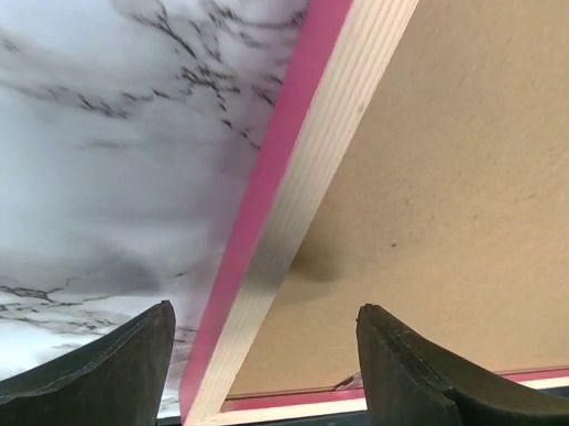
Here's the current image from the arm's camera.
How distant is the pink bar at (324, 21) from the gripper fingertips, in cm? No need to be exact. Roughly 9 centimetres.
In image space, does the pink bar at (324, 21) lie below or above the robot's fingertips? Above.
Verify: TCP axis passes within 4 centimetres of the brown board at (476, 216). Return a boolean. False
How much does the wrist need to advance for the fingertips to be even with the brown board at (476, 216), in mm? Roughly 34 millimetres.
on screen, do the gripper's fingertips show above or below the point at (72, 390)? Above.
